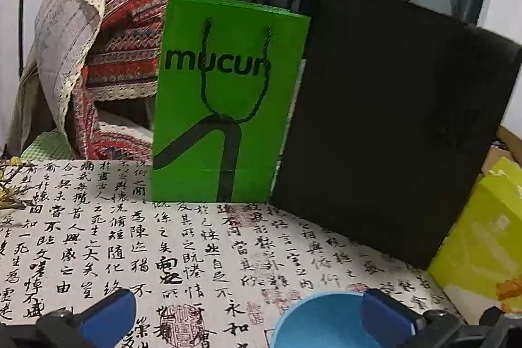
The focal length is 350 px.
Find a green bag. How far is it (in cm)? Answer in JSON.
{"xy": [224, 103], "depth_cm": 42.4}
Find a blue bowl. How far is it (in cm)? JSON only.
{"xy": [324, 344], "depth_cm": 31.6}
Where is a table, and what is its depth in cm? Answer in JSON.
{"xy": [73, 250], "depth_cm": 38.1}
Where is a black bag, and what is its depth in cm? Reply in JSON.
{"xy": [394, 136], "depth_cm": 40.4}
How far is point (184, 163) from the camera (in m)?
0.463
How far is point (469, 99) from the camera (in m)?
0.338
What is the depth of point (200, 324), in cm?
33.8
